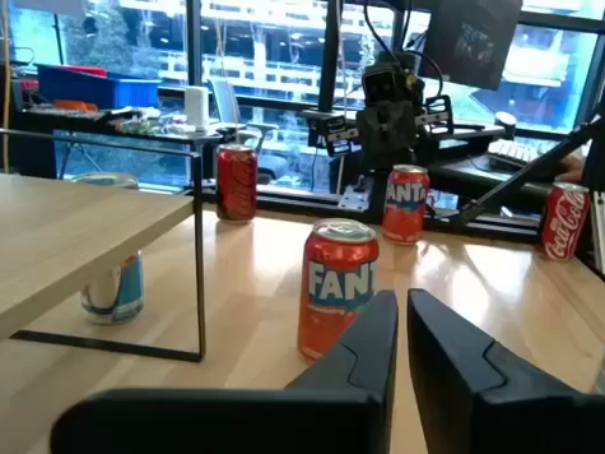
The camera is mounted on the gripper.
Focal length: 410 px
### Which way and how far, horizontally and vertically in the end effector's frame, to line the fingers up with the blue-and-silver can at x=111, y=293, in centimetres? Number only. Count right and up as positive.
-24.1, -12.6

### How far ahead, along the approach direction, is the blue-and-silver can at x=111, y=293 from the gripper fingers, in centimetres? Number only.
24.0

